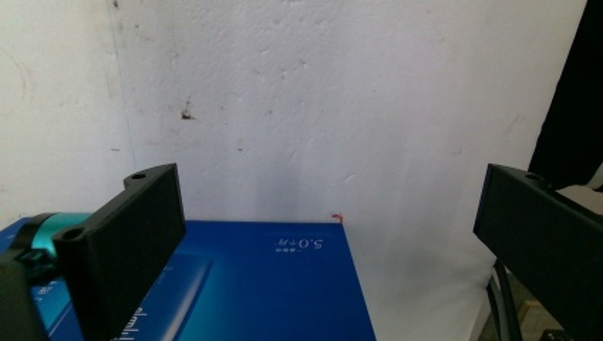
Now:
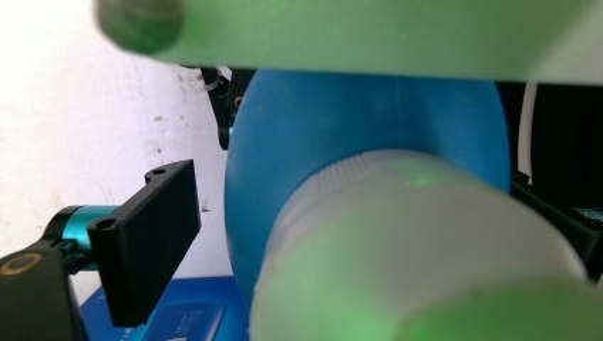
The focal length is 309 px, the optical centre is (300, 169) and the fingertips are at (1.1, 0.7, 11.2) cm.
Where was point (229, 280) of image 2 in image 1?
[218, 225]
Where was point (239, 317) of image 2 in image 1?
[233, 279]
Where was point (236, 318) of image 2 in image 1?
[229, 281]
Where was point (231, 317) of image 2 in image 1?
[218, 277]
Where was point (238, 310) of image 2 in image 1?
[227, 269]
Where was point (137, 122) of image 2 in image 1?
out of view
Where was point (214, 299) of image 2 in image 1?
[194, 251]
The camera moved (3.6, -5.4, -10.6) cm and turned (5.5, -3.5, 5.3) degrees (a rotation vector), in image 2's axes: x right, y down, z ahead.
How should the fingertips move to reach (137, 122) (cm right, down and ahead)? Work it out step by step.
Match in image 1: out of view, so can't triangulate
Depth by eye ≈ 29.6 cm
Right of the camera = (x - centre x) * depth / focal length = (137 - 300) * 29.6 / 309 = -15.6 cm
Down from the camera = (y - centre y) * depth / focal length = (122 - 169) * 29.6 / 309 = -4.5 cm
Offset = (right, down, depth) - fingertips = (-15.6, -4.5, 29.6) - (1.1, 0.7, 11.2) = (-16.7, -5.2, 18.4) cm
Between the fingers? no
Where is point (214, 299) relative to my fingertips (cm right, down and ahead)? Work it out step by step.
Match in image 1: (194, 251)
Lens distortion: small
With the camera's turn undone = (194, 251) rotated by (-5.5, 3.5, -5.3) degrees = (221, 291)
Parallax in y = 291 - 299 = -8 px, too small to triangulate
Depth by eye ≈ 30.6 cm
Right of the camera = (x - centre x) * depth / focal length = (214 - 300) * 30.6 / 309 = -8.5 cm
Down from the camera = (y - centre y) * depth / focal length = (299 - 169) * 30.6 / 309 = 12.9 cm
Offset = (right, down, depth) - fingertips = (-8.5, 12.9, 30.6) - (1.1, 0.7, 11.2) = (-9.6, 12.2, 19.4) cm
Between the fingers? no
